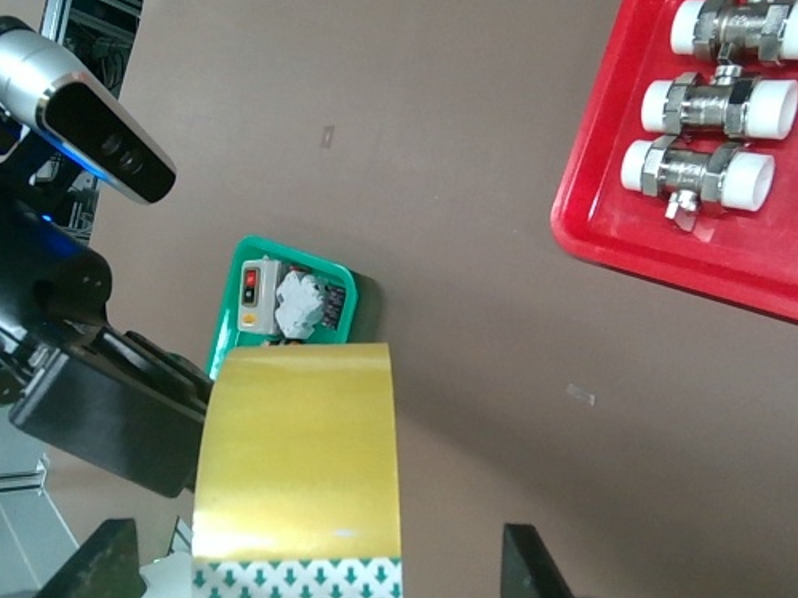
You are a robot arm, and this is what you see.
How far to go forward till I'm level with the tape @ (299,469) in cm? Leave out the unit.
2.0
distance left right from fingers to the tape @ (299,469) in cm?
0.9 to the left
